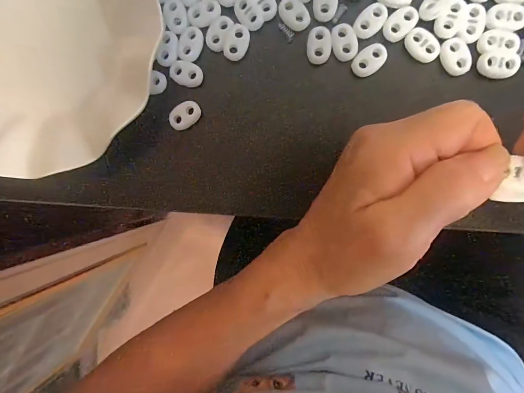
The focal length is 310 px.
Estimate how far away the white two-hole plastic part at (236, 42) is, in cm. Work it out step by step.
Edge pixels: (236, 23), (236, 61)
Actual size ≈ 2.5 cm
Size in the image = 61 - 23 = 38 px
Distance from the camera = focal length * actual size / size in the image = 310 * 2.5 / 38 = 20.4 cm
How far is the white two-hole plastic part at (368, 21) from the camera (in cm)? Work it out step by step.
Edge pixels: (356, 35), (385, 6)
Actual size ≈ 2.5 cm
Size in the image = sqrt((385 - 356)^2 + (35 - 6)^2) = 41 px
Distance from the camera = focal length * actual size / size in the image = 310 * 2.5 / 41 = 18.9 cm
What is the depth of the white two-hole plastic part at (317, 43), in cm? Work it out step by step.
Edge pixels: (319, 26), (319, 65)
Actual size ≈ 2.5 cm
Size in the image = 65 - 26 = 39 px
Distance from the camera = focal length * actual size / size in the image = 310 * 2.5 / 39 = 19.9 cm
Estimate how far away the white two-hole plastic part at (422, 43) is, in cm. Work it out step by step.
Edge pixels: (409, 32), (435, 58)
Actual size ≈ 2.3 cm
Size in the image = sqrt((435 - 409)^2 + (58 - 32)^2) = 37 px
Distance from the camera = focal length * actual size / size in the image = 310 * 2.3 / 37 = 19.3 cm
